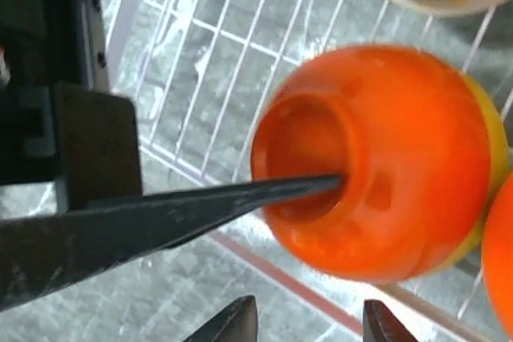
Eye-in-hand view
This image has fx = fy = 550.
Query: Left/right offset of the orange bowl at 385,117 with respect to the end effector? Tell me briefly.
Result: It's 27mm to the right.
Query: how far is the orange bowl at 385,117 in front of gripper along the direction its pointing
Tell me briefly.
Result: Roughly 87mm.
